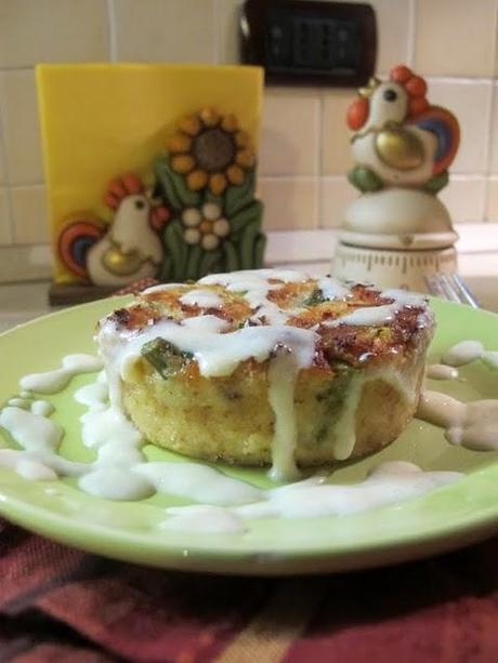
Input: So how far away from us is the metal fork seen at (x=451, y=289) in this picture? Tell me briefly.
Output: Around 626 mm.
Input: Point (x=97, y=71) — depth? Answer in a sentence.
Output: That's 654 mm.
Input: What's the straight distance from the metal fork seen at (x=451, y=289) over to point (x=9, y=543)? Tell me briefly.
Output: Straight line: 297 mm.
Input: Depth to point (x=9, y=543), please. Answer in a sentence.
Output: It's roughly 422 mm from the lens.
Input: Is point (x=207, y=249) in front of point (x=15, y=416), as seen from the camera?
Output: No
